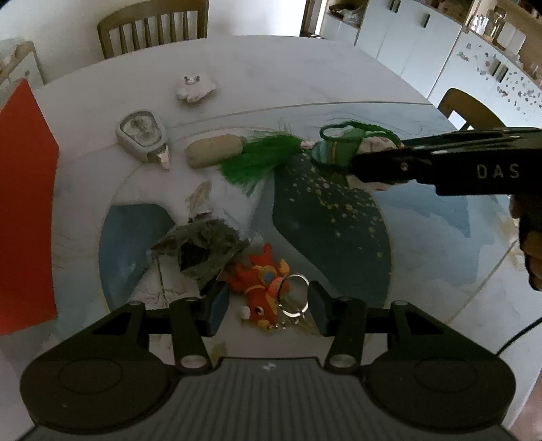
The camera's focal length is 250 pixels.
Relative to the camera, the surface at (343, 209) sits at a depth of 21.2cm.
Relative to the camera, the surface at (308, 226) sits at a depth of 19.9cm.
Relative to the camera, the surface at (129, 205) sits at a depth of 18.9cm.
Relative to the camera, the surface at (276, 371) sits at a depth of 5.7cm.
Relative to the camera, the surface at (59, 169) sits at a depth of 20.0cm.
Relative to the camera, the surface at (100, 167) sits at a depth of 20.6cm.
